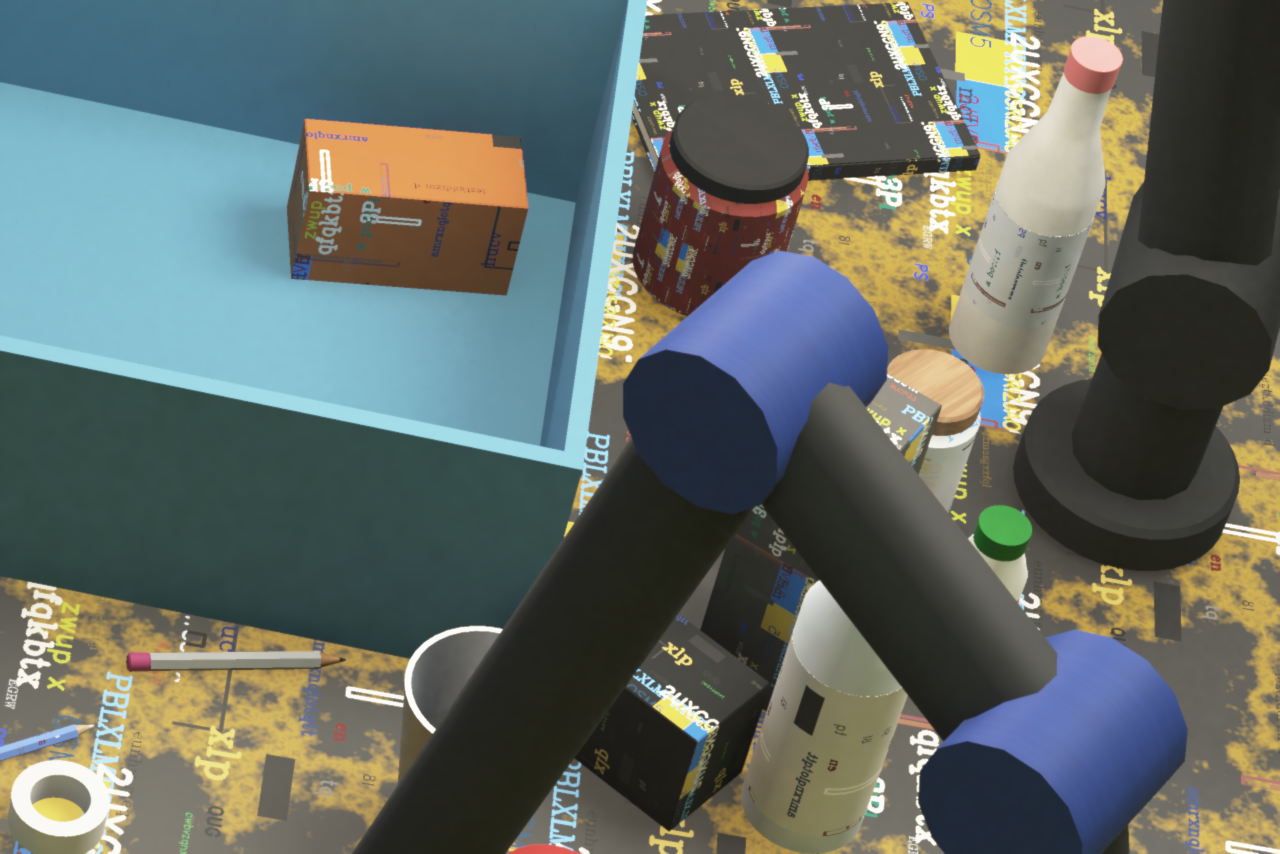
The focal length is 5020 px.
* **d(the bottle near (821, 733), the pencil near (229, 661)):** 1.1ft
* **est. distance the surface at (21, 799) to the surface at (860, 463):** 2.4ft
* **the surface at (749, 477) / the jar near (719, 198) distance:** 3.0ft
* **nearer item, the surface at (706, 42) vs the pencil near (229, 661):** The pencil near (229, 661)
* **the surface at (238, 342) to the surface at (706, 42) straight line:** 1.4ft
